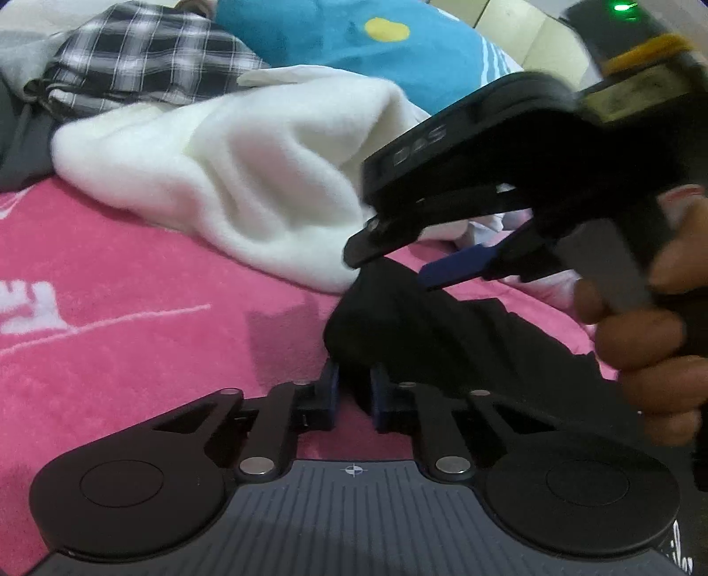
Depth-wise, which is further back, the point at column 126, row 459 or the black garment at column 442, row 337?

The black garment at column 442, row 337

I'm trying to figure out if the point at column 184, row 447 or the point at column 359, row 216 is closer to the camera. Which?

The point at column 184, row 447

Checking: how far is the black garment at column 442, row 337 from the point at column 359, row 216? Roughly is fine.

~4 inches

How much distance separates the camera from the point at column 174, row 95? Roughly is fine.

~9 inches

Who's farther from the camera here, the point at column 291, row 442 or the point at column 214, row 76?

The point at column 214, row 76

Is the point at column 434, row 245 less than 21 inches from the camera? True or false?

True

